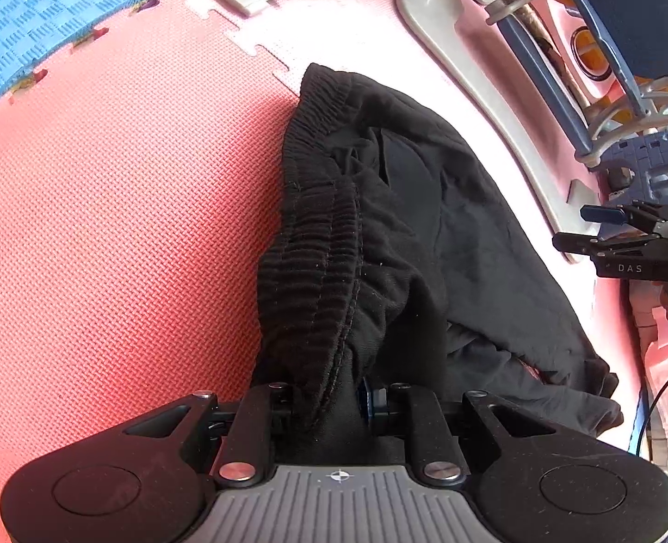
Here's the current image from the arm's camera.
Figure out the depth difference between pixel (162,94) and the closer pixel (100,204)
(Unit: metres)
0.032 metres.

What's the camera depth reading for pixel (84,119) in metres?
0.175 metres.

Let me know the depth of pixel (256,476). (Unit: metres)
0.058 metres.

Estimate depth: pixel (318,38). (Unit: metres)
0.297 metres.

